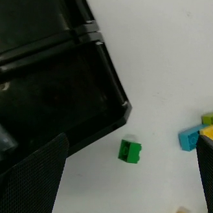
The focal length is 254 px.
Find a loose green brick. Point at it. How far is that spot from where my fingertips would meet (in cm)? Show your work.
Where the fingertips would meet: at (130, 138), depth: about 14.9 cm
Loose green brick: at (129, 151), depth: about 38.2 cm
Forward = object depth - fingertip depth = 38.2 - 14.9 = 23.3 cm
Right of the fingertips: about -1.1 cm
Down from the fingertips: about 4.7 cm
Total distance = sqrt(forward^2 + right^2 + down^2) = sqrt(23.3^2 + (-1.1)^2 + 4.7^2) = 23.8 cm
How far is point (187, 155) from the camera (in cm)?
48.0
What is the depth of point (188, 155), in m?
0.481
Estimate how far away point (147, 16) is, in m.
0.422
